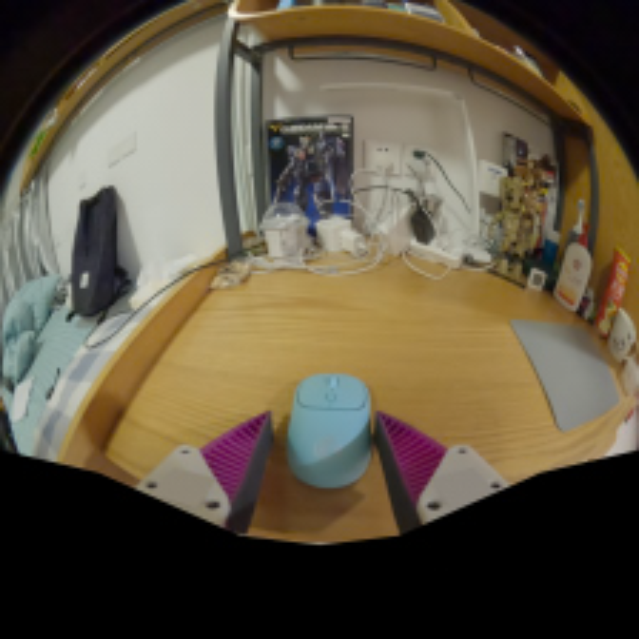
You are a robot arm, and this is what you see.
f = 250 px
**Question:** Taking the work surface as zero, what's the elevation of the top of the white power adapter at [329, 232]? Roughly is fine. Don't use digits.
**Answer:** Six centimetres.

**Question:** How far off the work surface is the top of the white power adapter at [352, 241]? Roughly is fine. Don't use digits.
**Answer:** Five centimetres.

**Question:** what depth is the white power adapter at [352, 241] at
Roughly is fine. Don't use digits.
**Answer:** Forty-seven centimetres.

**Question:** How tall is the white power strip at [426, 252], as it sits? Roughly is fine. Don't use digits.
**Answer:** Three centimetres.

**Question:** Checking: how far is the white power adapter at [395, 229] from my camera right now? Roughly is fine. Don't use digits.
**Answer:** Forty-five centimetres.

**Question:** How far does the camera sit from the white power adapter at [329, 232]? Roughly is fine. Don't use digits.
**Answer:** Forty-nine centimetres.

